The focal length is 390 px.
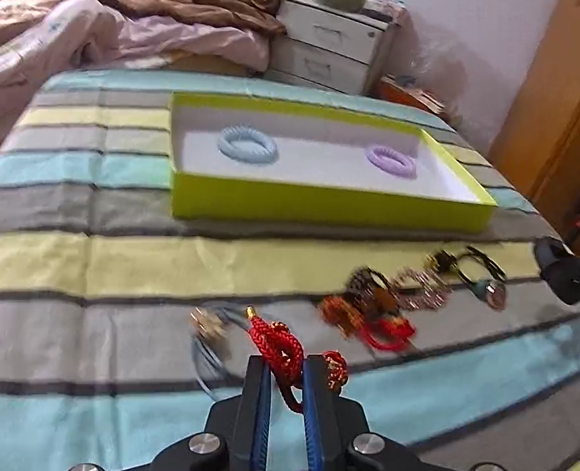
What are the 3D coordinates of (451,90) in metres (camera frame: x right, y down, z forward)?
(0.749, -0.687, 1.642)

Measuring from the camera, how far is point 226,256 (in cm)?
23.5

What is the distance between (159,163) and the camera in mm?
297

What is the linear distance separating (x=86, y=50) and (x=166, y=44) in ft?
0.852

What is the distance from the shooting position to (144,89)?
408 mm

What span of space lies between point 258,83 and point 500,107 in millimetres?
1562

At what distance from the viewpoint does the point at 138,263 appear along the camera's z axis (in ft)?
0.692

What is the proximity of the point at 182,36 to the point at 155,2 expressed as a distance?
0.544 ft

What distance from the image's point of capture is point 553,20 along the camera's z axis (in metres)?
1.225

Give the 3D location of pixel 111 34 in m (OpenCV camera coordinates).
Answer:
(-0.413, -0.478, 0.769)

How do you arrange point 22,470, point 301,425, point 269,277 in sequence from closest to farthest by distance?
point 22,470 < point 301,425 < point 269,277

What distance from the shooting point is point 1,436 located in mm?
112

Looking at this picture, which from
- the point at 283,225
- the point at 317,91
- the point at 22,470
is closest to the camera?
the point at 22,470

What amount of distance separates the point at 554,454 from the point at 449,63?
178.4 centimetres

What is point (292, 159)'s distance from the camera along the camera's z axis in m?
0.350

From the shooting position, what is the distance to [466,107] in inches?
65.08

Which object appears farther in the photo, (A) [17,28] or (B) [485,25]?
(B) [485,25]

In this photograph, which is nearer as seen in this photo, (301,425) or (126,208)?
(301,425)

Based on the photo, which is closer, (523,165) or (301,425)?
(301,425)

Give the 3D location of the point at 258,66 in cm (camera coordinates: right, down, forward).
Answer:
(-11.1, -61.4, 132.8)

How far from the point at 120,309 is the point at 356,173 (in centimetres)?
24.8

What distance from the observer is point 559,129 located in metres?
0.902

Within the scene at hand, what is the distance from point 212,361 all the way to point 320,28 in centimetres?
137.8
